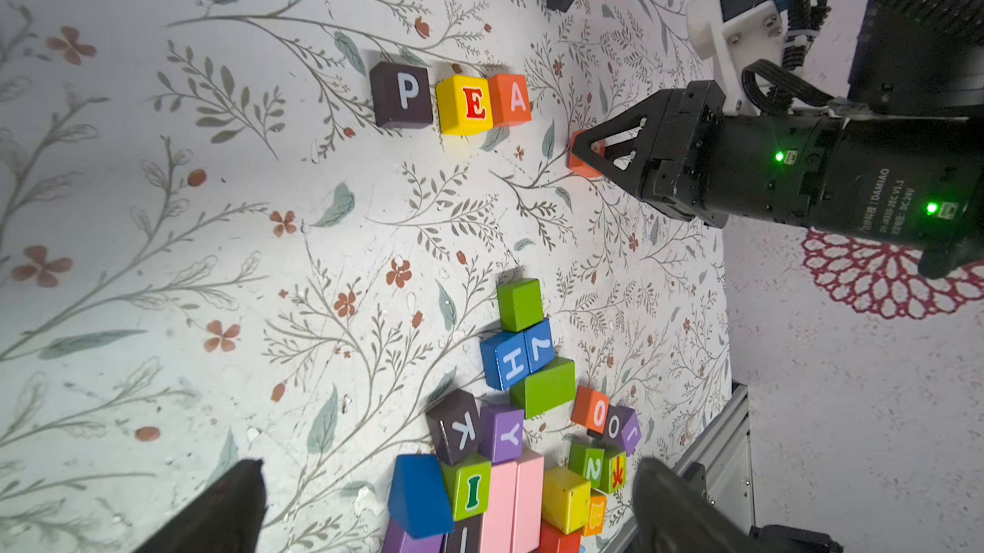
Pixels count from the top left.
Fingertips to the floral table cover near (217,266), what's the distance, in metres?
Approx. 0.144 meters.
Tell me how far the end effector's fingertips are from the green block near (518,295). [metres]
Approx. 0.184 meters.
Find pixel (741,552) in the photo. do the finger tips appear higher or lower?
Higher.
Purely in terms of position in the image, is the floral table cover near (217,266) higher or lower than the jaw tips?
Higher.
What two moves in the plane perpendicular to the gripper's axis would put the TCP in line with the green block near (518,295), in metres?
Right by 0.036 meters and down by 0.057 meters.
